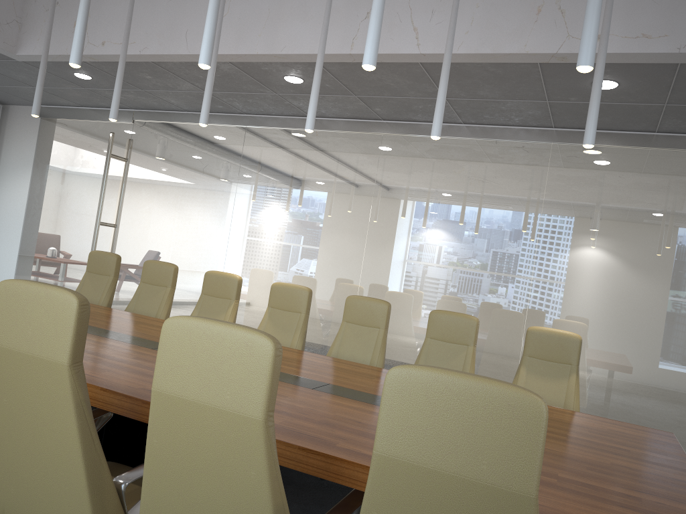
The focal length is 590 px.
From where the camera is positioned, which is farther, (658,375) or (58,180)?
(58,180)

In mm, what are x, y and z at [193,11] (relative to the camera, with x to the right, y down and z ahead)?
(-1480, -2437, 5898)

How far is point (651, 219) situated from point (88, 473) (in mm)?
5801

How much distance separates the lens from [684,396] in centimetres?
587

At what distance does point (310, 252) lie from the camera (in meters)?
7.61

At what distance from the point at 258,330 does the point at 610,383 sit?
17.6ft

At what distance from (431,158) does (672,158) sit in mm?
2531

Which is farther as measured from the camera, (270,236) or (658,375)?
(270,236)

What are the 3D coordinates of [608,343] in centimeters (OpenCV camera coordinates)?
(276, 90, 618)

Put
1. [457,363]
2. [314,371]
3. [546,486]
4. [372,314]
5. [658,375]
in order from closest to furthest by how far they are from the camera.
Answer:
1. [546,486]
2. [314,371]
3. [457,363]
4. [372,314]
5. [658,375]

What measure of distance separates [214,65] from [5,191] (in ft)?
22.4

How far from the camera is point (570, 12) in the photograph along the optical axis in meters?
4.48

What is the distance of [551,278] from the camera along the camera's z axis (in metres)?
6.44

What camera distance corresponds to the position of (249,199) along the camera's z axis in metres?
8.03

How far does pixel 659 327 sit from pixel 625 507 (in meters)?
4.31

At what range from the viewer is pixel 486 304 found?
22.0ft

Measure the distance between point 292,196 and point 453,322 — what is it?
3.45m

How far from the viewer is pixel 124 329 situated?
464 centimetres

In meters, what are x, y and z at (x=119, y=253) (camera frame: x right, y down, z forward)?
(-3.33, -0.04, 8.85)

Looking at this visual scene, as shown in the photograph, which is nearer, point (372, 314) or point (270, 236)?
point (372, 314)

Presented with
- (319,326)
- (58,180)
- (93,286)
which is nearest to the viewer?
(93,286)

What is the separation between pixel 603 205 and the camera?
20.7ft

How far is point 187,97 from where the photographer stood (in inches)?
302
